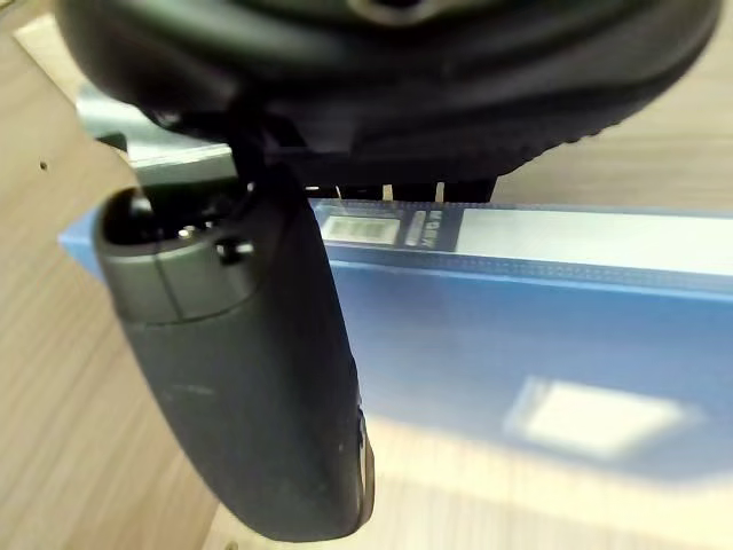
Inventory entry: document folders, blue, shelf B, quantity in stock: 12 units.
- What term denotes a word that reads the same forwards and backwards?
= A palindrome
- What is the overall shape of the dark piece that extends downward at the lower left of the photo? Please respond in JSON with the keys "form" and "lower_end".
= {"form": "elongated", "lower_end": "rounded"}
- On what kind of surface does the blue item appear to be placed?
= A light wood-grain surface
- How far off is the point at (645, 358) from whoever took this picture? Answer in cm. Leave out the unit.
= 9.2
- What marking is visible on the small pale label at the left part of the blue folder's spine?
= The small pale label bears a barcode.
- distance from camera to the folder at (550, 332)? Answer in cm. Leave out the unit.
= 8.8
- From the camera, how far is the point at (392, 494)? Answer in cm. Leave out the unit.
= 29.1
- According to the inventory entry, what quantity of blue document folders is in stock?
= The inventory entry records 12 units in stock.
